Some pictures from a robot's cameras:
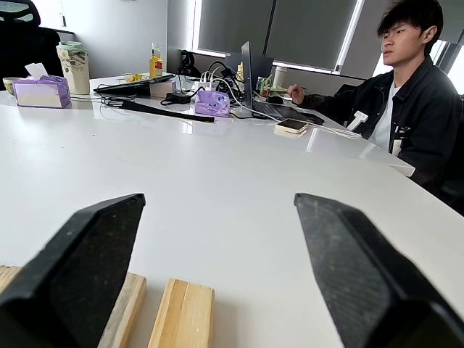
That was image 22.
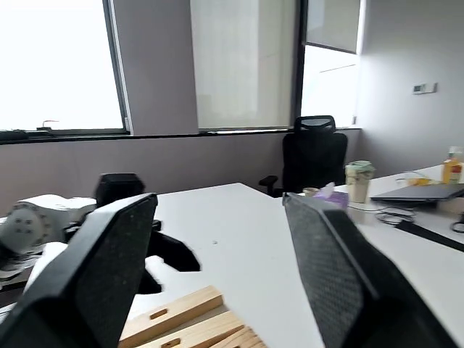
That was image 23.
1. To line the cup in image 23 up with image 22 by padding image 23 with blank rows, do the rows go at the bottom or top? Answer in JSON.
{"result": "bottom"}
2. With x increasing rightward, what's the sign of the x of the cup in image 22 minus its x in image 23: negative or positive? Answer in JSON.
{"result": "negative"}
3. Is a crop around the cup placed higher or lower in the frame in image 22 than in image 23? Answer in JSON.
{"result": "higher"}
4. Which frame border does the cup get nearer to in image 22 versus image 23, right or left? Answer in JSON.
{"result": "left"}
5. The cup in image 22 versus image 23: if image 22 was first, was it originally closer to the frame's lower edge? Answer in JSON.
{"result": "no"}
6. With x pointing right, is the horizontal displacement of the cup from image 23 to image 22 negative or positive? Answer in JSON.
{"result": "negative"}
